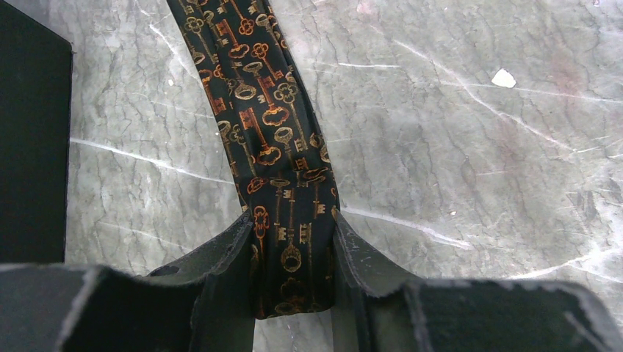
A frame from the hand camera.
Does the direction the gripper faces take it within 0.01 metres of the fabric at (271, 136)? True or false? false
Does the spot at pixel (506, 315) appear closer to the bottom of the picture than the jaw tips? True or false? true
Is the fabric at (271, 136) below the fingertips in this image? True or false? false
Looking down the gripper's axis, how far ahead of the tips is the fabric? about 0.036 metres
